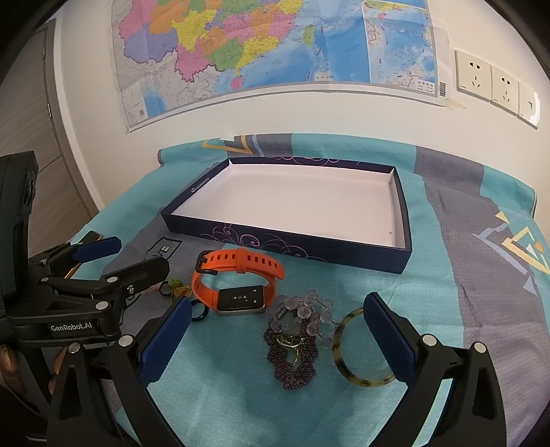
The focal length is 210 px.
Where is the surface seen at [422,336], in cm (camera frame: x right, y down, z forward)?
(5.9, 4.0, 6.3)

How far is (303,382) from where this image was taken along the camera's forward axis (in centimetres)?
11.8

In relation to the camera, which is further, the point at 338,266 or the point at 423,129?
the point at 423,129

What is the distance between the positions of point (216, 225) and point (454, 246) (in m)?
0.274

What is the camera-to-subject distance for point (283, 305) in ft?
0.536

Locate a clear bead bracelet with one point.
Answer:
[309,311]

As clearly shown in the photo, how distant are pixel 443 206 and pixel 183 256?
35.7cm

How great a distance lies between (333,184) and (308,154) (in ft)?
0.433

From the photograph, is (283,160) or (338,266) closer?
(338,266)

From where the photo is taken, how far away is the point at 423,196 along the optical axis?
0.254 meters

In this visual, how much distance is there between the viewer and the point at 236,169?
1.262ft

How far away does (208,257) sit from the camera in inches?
5.52

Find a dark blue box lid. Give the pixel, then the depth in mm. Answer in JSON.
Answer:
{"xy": [285, 241], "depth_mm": 200}

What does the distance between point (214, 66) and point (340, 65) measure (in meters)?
0.276

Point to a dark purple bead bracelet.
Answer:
(292, 358)

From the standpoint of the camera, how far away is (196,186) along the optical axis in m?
0.312

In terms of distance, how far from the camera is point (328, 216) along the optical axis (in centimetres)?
24.8

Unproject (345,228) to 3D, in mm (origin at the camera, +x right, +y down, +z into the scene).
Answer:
(78, -11, 228)

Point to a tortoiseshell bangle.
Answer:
[358, 347]

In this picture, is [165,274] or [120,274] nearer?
[120,274]

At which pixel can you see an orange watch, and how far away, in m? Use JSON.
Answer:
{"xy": [237, 285], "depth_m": 0.191}

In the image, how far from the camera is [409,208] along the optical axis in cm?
24.0
